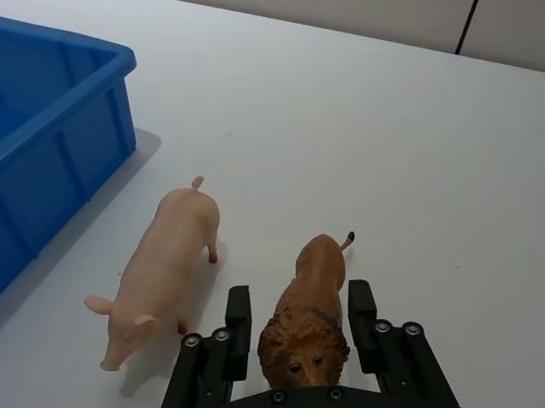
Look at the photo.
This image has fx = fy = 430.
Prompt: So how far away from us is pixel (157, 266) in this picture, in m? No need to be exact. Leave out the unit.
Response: 0.19

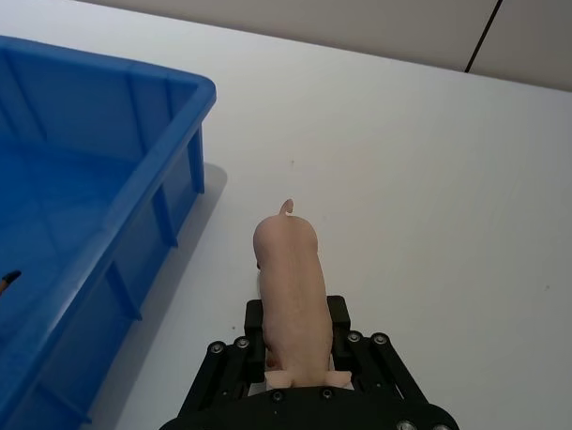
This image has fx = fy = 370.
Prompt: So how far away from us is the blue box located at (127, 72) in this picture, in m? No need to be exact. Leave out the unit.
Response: 0.21

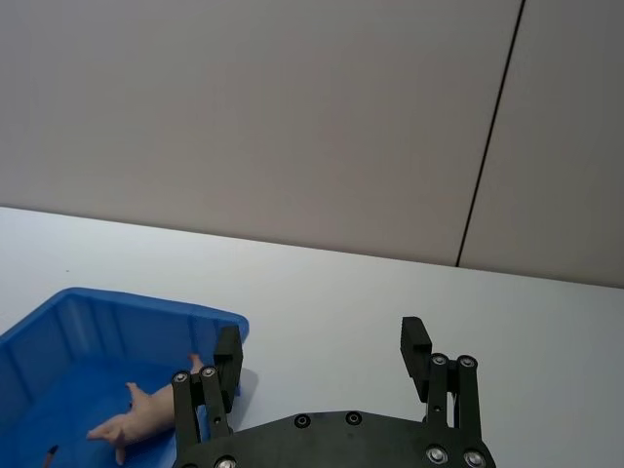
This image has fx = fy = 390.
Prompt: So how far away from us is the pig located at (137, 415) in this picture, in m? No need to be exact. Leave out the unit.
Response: 0.28

